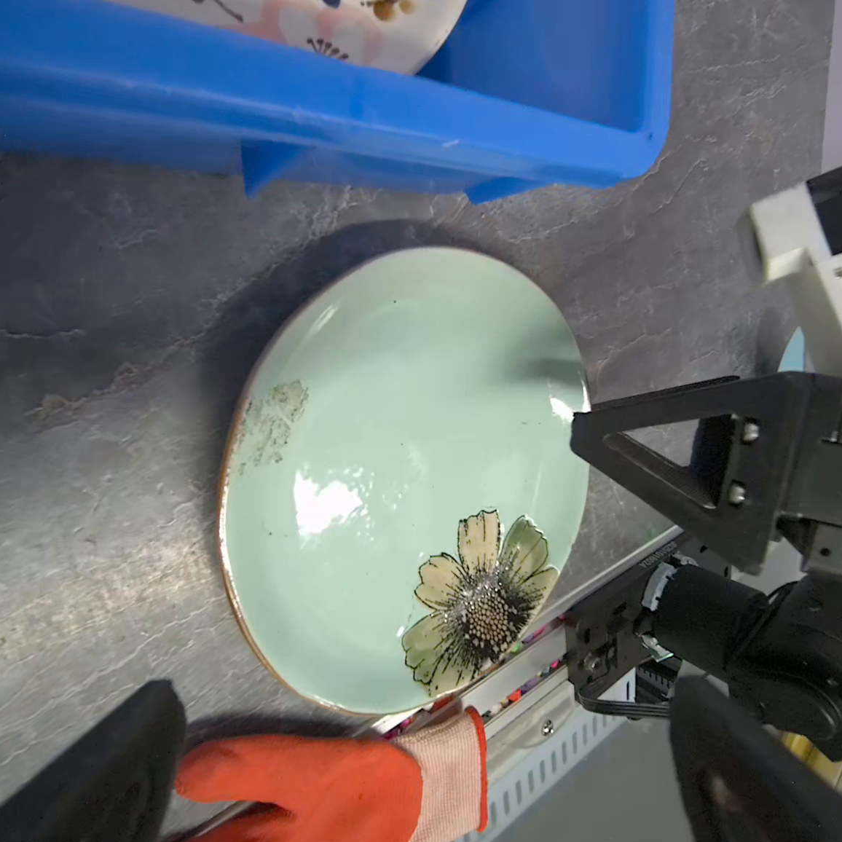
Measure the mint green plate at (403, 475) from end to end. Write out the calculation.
Actual size ≈ 18.7 cm
Endpoints: (357, 712), (451, 249)
Apparent size = √((451 - 357)² + (712 - 249)²) = 472 px
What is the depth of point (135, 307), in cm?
16.7
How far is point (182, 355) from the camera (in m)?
0.177
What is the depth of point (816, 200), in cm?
19.2
